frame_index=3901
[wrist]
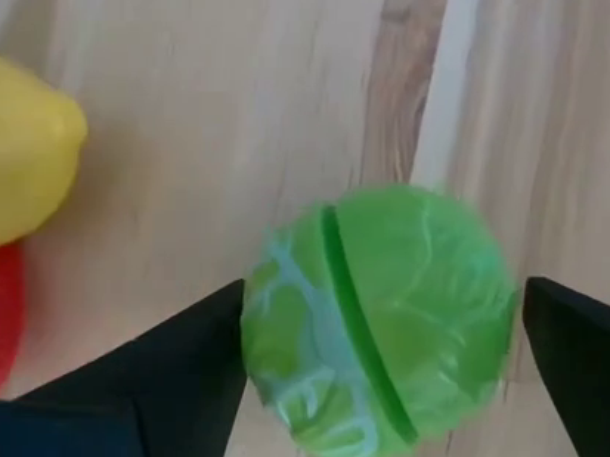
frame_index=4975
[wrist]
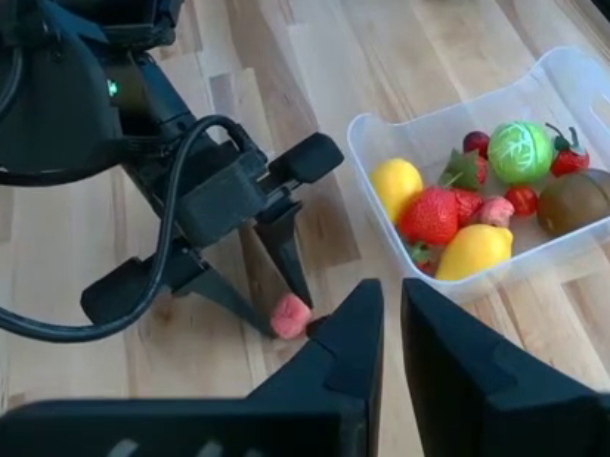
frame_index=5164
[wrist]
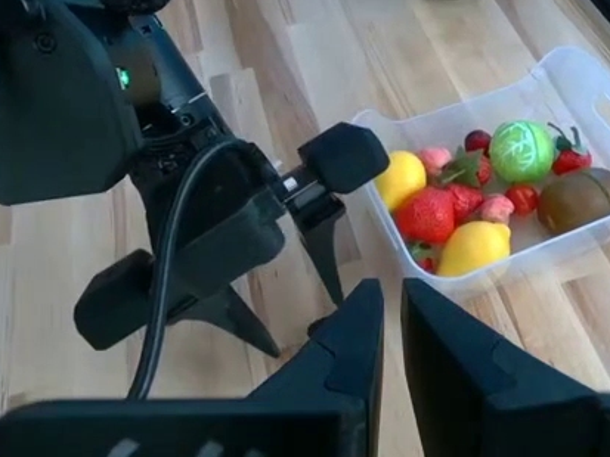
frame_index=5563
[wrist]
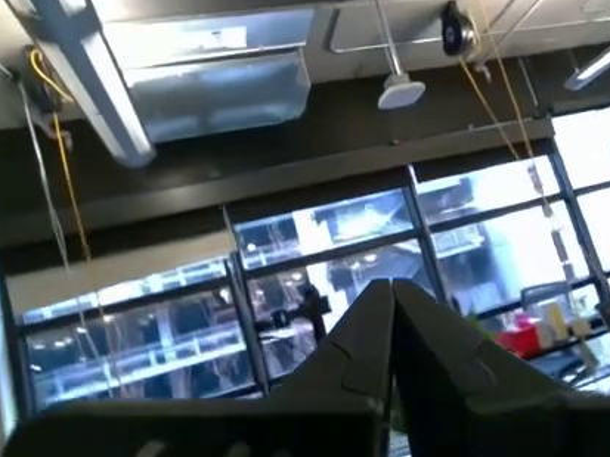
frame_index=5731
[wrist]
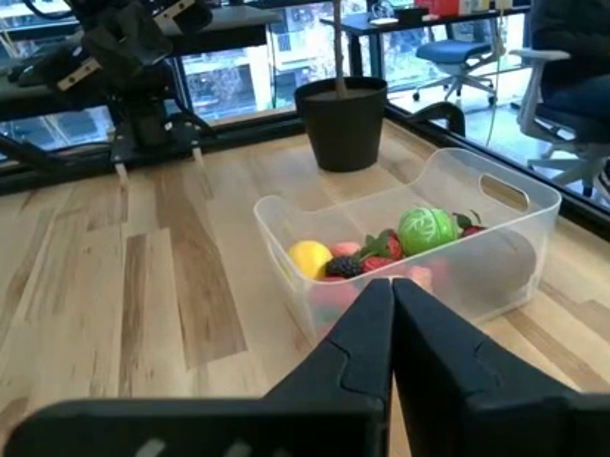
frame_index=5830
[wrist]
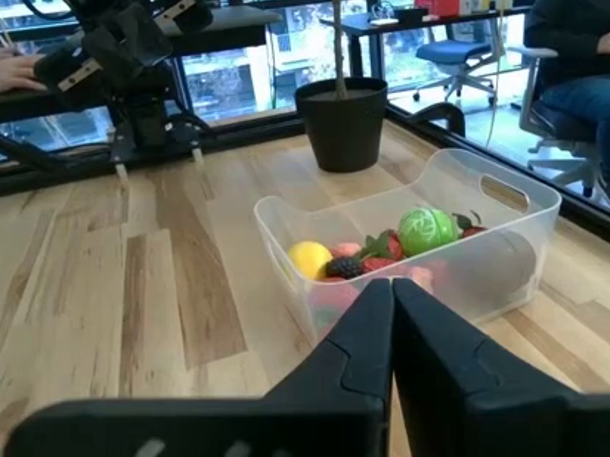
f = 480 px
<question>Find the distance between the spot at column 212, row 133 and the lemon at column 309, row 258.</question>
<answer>About 456mm</answer>
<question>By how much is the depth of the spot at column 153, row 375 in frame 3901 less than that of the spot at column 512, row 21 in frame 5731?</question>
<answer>2951mm</answer>
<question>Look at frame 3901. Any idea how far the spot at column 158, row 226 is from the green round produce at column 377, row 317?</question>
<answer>About 67mm</answer>
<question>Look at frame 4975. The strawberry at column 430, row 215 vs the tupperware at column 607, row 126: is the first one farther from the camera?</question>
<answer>No</answer>
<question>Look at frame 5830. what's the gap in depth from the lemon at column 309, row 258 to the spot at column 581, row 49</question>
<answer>About 1277mm</answer>
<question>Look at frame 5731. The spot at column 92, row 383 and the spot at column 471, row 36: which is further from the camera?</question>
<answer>The spot at column 471, row 36</answer>
